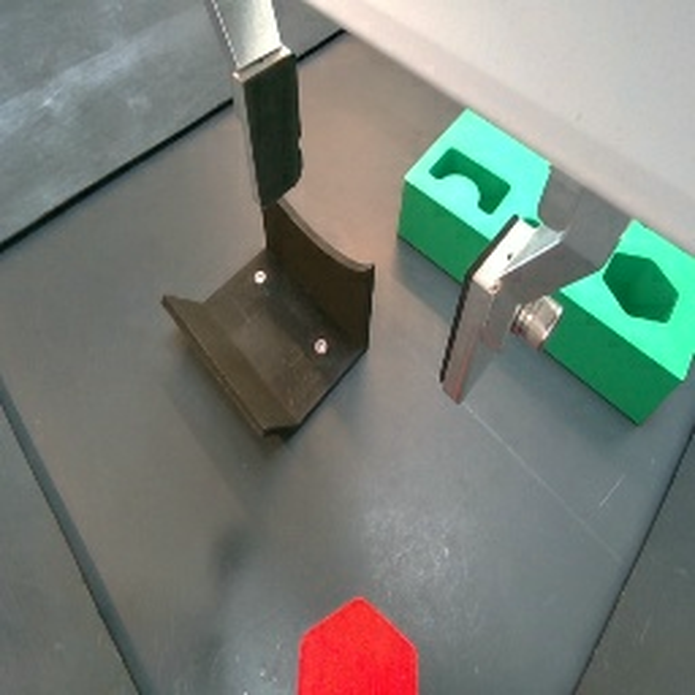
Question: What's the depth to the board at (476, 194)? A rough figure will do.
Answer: 0.35 m or so.

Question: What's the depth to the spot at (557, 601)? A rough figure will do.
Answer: 0.26 m or so.

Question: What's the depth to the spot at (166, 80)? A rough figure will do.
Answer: 0.45 m or so.

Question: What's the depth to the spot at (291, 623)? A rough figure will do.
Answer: 0.26 m or so.

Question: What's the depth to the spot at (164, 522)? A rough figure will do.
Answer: 0.28 m or so.

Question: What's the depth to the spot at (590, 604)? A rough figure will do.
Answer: 0.26 m or so.

